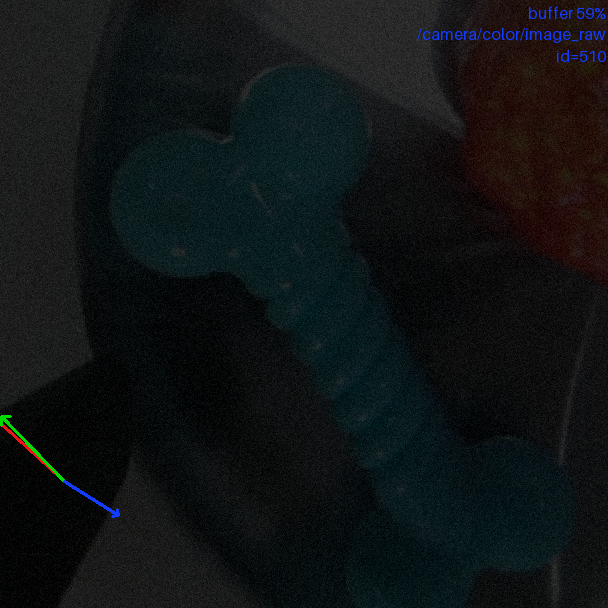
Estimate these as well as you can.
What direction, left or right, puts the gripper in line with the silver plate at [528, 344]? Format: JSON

{"value": "right"}

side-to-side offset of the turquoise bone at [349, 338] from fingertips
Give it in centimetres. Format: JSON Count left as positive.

{"left_cm": 0.7}

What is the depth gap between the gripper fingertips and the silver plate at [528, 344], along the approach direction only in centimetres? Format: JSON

{"value_cm": 6.1}

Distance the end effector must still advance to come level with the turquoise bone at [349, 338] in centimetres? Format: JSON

{"value_cm": 3.5}

